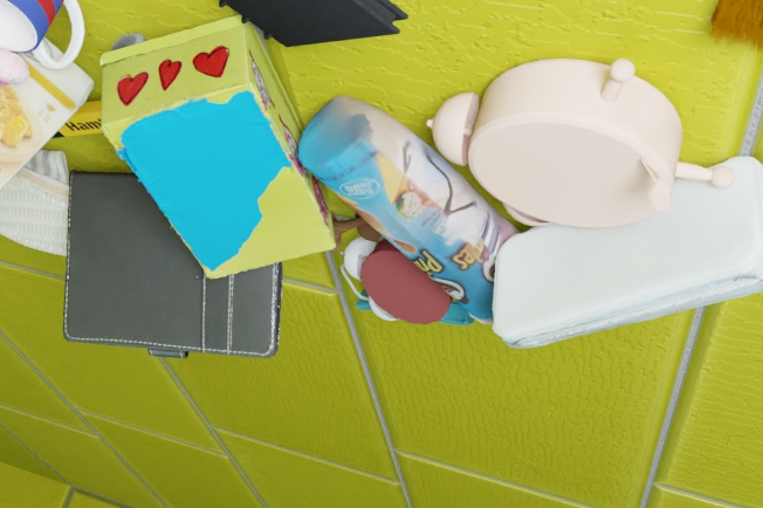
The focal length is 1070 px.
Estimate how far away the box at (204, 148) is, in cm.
83.5
